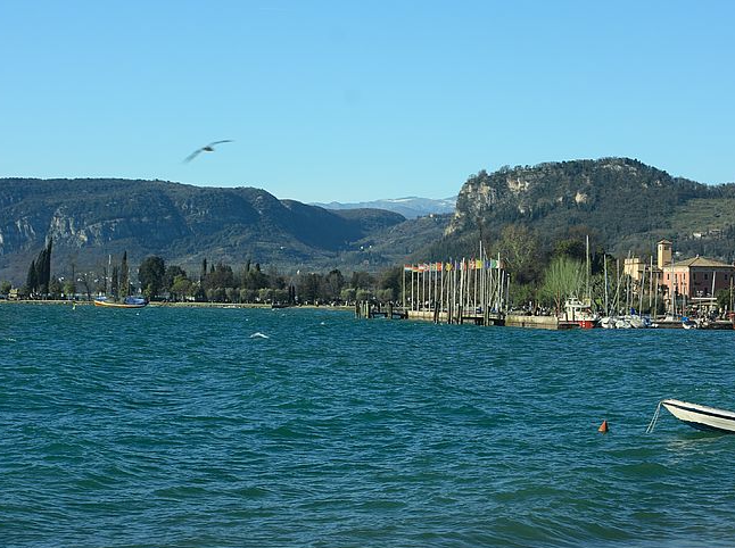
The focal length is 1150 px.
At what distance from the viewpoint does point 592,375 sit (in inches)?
2252

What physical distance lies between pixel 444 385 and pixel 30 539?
33287mm

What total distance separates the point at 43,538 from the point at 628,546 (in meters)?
9.09

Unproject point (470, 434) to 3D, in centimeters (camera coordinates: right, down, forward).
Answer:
(284, 444, 3152)

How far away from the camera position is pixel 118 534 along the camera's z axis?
59.9ft

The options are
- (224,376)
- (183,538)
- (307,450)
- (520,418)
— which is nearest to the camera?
(183,538)

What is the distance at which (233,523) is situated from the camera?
749 inches

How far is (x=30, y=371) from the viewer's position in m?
57.1

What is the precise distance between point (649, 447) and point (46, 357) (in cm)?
4861

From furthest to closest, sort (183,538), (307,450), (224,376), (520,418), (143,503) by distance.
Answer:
(224,376), (520,418), (307,450), (143,503), (183,538)

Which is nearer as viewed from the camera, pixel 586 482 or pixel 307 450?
pixel 586 482

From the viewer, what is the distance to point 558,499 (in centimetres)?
2110

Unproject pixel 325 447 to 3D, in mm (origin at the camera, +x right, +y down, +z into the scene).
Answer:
(-1048, 4388, 29007)

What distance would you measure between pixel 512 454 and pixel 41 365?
39.8 metres

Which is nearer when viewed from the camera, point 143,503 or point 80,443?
point 143,503

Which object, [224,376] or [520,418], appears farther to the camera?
[224,376]

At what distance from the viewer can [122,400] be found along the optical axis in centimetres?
4158

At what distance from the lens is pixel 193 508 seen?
2043 cm

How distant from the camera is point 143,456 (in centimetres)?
2705

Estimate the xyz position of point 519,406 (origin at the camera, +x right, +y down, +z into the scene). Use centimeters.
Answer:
(538, 470, 4047)

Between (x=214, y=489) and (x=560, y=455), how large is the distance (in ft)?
29.6

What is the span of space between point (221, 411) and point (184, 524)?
63.1ft

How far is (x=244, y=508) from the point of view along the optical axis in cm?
2035
